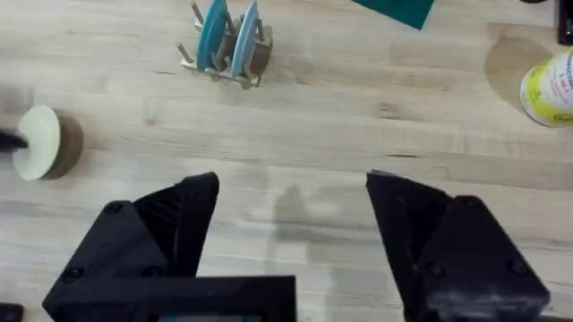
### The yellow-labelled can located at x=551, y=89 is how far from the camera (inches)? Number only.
18.0

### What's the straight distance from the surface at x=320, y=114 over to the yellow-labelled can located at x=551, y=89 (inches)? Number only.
12.8

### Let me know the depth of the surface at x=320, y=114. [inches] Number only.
20.6

